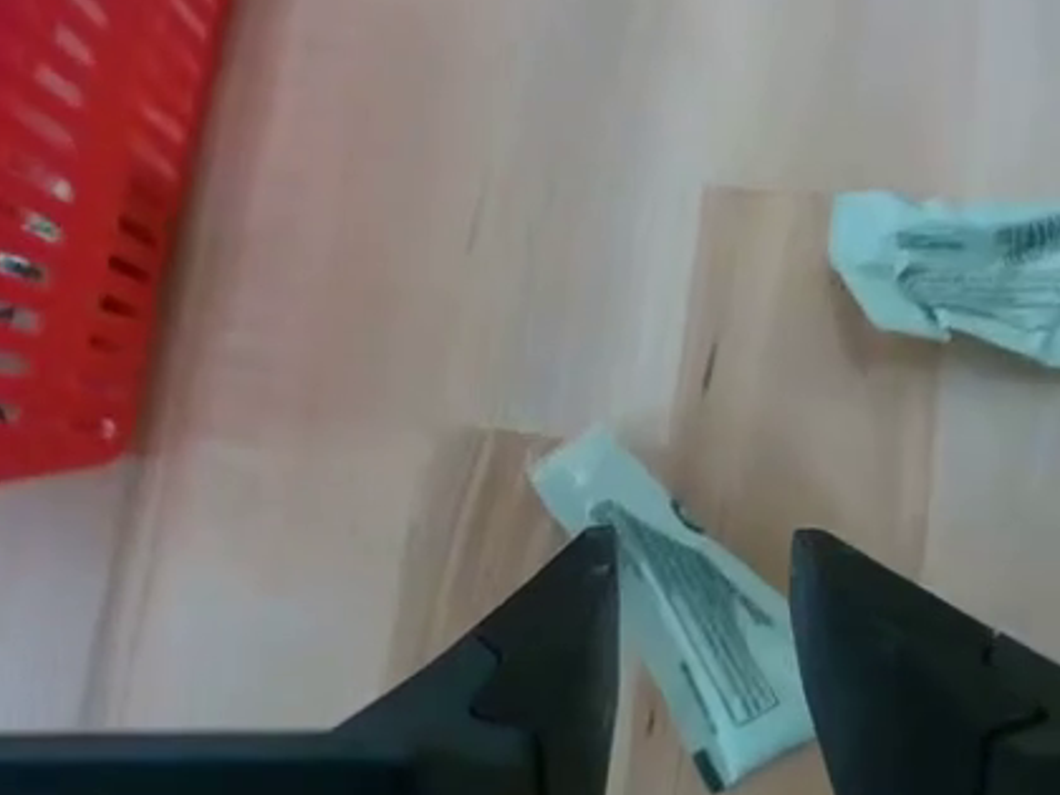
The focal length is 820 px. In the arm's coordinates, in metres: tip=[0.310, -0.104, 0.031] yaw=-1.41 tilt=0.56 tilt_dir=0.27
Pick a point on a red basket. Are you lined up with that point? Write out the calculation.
Red basket: at (39, 56)
Going straight down, the gripper lands at: (706, 569)
Error right in the picture ~ -0.093 m
Error up in the picture ~ 0.071 m
Picture right, in the arm's axes = (cos(yaw), sin(yaw)) = (cos(-1.41), sin(-1.41)) = (0.160, -0.987)
Picture up, in the arm's axes = (-sin(yaw), cos(yaw)) = (0.987, 0.160)
Move = error right * picture right + error up * picture up = -0.093 * (0.160, -0.987) + 0.071 * (0.987, 0.160) = (0.055, 0.103) m
Goal = tip + move = (0.310, -0.104) + (0.055, 0.103) = (0.365, -0.001) m
Distance to move = sqrt(0.055**2 + 0.103**2) = 0.117 m
Lined up (within 0.02 m)? 0.117 >= 0.02, so no
